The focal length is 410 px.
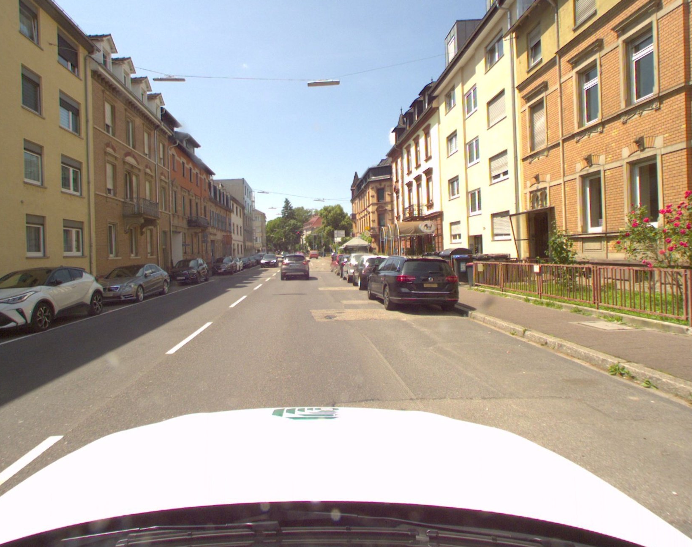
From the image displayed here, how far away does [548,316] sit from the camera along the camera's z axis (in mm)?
9333

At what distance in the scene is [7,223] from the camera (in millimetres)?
12901

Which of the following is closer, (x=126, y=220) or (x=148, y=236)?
(x=126, y=220)

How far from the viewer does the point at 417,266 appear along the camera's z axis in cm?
1051

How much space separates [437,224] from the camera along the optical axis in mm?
29265

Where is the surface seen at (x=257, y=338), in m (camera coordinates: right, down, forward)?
(-1.65, 1.17, 7.41)

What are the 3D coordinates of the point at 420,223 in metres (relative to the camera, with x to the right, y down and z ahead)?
(5.16, -3.58, 30.14)

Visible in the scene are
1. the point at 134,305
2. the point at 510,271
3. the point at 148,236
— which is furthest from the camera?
the point at 148,236

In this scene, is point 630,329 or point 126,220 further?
point 126,220

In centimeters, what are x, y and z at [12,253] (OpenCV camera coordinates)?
(-1176, -68, 1313)

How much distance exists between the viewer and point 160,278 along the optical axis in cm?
1719

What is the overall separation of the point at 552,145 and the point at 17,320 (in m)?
17.3

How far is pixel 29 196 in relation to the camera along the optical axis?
45.9 feet

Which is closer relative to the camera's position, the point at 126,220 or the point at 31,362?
the point at 31,362

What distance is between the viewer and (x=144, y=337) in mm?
7771

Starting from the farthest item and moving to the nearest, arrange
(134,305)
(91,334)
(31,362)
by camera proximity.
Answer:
(134,305) → (91,334) → (31,362)

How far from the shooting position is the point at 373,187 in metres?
56.1

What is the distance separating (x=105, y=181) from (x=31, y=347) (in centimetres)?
1569

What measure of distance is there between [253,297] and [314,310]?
426 centimetres

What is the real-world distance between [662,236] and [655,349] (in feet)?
13.5

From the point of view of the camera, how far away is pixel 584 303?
10.1 m

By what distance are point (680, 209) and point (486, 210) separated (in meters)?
12.6

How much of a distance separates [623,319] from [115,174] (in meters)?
22.9
